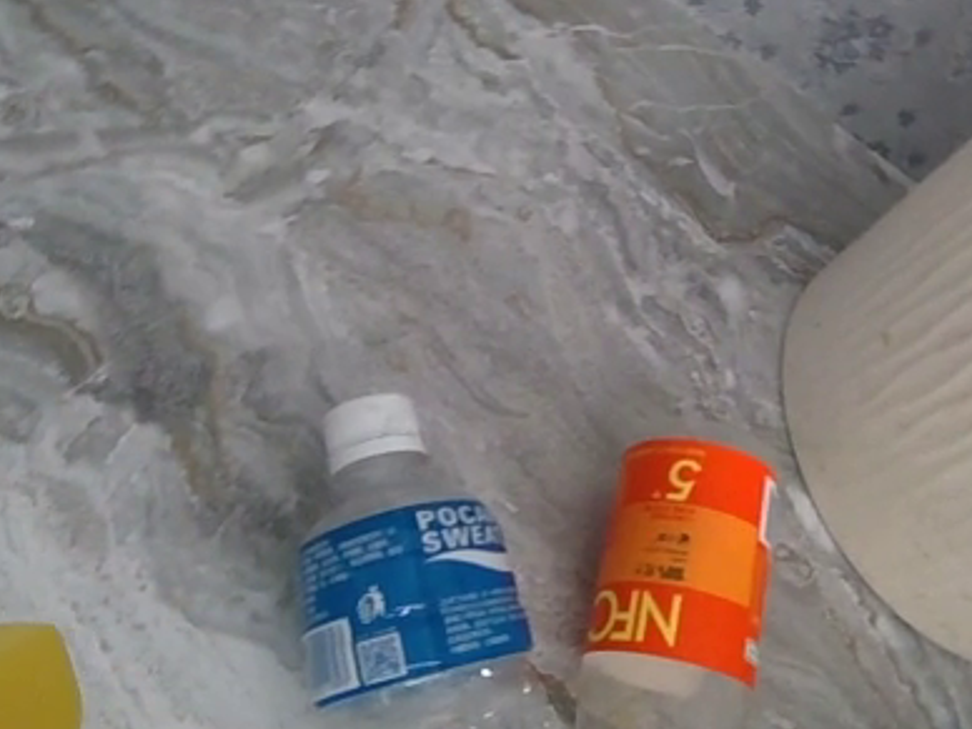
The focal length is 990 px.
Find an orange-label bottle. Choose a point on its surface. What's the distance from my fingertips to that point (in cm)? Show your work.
Where the fingertips would meet: pixel (562, 682), depth ≈ 9.3 cm
Orange-label bottle: pixel (682, 572), depth ≈ 32.2 cm
Forward = object depth - fingertip depth = 32.2 - 9.3 = 22.9 cm
Right of the fingertips ≈ 4.3 cm
Down from the fingertips ≈ 5.0 cm
Total distance = sqrt(forward^2 + right^2 + down^2) = sqrt(22.9^2 + 4.3^2 + 5.0^2) = 23.8 cm
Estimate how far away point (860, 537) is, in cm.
41.8
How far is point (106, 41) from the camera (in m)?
0.380
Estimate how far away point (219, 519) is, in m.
0.318
